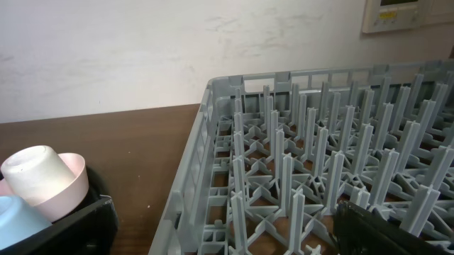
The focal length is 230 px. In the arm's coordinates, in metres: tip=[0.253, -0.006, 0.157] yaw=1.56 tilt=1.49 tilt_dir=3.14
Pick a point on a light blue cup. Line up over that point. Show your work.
Light blue cup: at (23, 222)
Where the gripper would land: below the image
Error right in the image ≈ -0.223 m
Error up in the image ≈ 0.092 m
Image right, in the arm's axes = (cos(yaw), sin(yaw)) = (cos(1.56), sin(1.56)) = (0.011, 1.000)
Image up, in the arm's axes = (-sin(yaw), cos(yaw)) = (-1.000, 0.011)
Move = error right × image right + error up × image up = -0.223 × (0.011, 1.000) + 0.092 × (-1.000, 0.011) = (-0.094, -0.222) m
Goal = tip + move = (0.253, -0.006) + (-0.094, -0.222) = (0.159, -0.228) m
Length of the move = √((-0.094)² + (-0.222)²) = 0.241 m
Lined up to begin with (within 0.02 m)? 0.241 ≥ 0.02, so no
